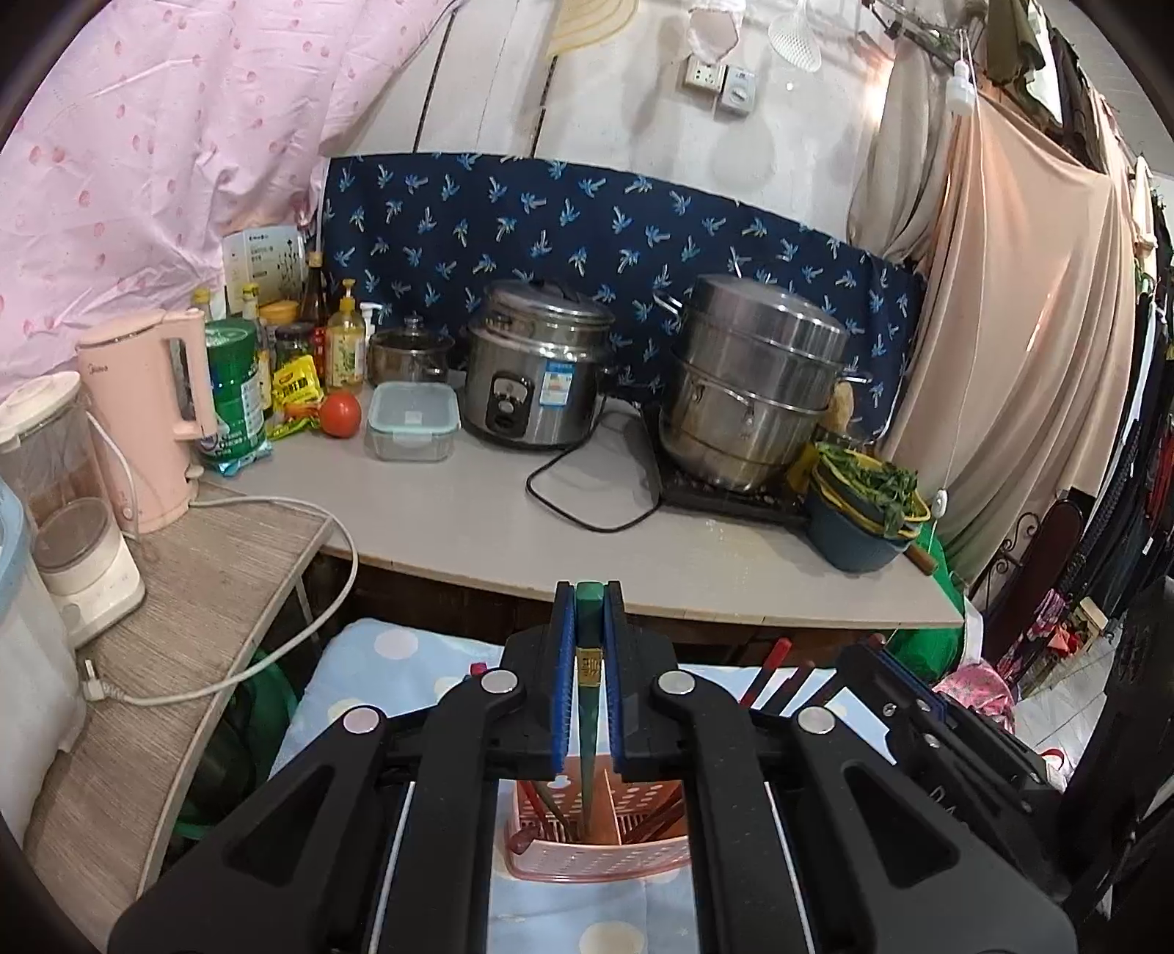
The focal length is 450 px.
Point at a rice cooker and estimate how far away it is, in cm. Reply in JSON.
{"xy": [540, 375], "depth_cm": 69.2}
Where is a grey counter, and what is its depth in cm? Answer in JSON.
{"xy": [514, 529], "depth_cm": 59.0}
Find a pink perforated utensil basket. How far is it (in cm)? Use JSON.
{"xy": [599, 856], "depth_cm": 20.5}
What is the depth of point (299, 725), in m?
0.314
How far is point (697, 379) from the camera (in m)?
0.663
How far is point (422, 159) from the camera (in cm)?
73.7
